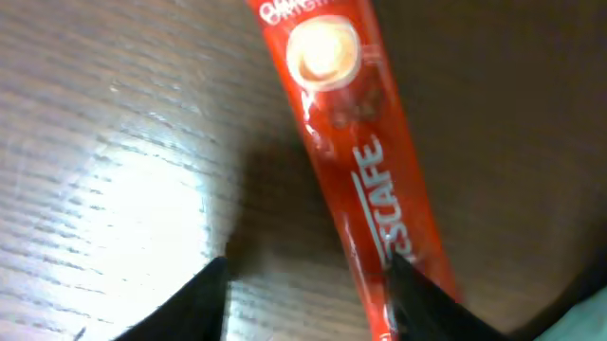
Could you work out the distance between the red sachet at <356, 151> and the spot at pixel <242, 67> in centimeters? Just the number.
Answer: 4.0
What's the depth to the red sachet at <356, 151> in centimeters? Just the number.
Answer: 8.8
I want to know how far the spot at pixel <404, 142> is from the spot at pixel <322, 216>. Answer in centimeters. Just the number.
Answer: 3.4
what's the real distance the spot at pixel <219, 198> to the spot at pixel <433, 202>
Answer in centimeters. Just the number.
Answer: 7.0
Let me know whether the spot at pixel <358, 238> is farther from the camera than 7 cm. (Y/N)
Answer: Y
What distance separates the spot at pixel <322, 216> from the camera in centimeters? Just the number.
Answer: 10.0
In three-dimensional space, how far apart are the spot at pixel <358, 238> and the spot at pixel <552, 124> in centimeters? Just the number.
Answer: 7.6
